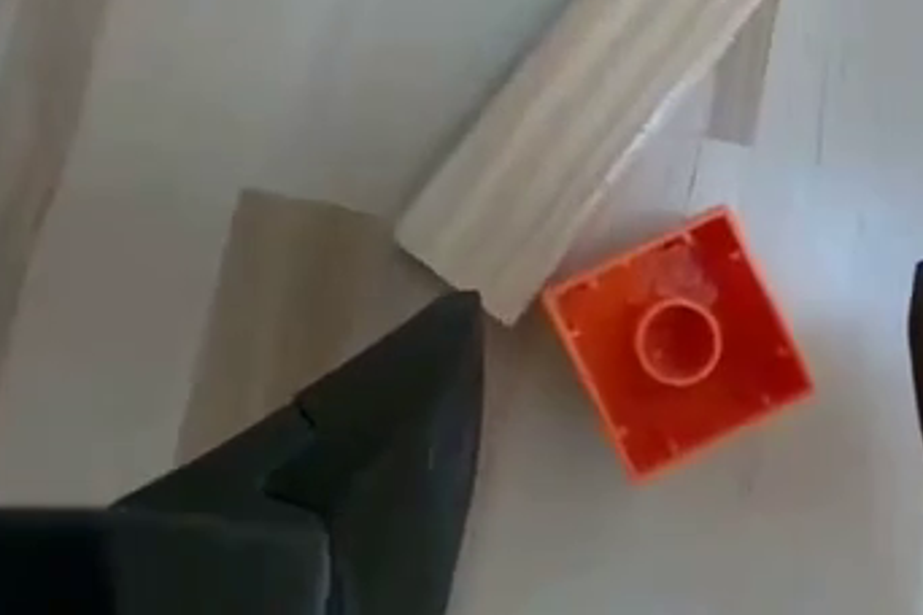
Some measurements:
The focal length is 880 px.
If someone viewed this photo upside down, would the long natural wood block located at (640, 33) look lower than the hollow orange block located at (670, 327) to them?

Yes.

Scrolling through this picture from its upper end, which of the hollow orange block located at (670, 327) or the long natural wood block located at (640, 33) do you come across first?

The long natural wood block.

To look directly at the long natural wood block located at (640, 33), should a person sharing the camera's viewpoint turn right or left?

Right.

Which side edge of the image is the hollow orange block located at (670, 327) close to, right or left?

Right.

